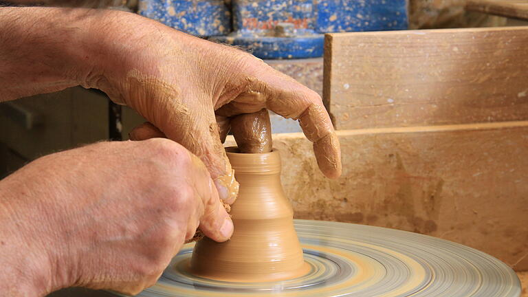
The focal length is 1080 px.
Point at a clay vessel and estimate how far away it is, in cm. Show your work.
Location: (254, 229)
Opposite edges: (245, 281), (268, 153)
Apparent span = √((268 − 245)² + (281 − 153)²) = 130 px
True span ≈ 8.6 cm
Distance = focal length × true span / apparent span = 1080 × 8.6 / 130 = 71.4 cm
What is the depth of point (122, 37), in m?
0.732
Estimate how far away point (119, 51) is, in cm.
72.9
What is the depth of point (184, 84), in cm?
71.2
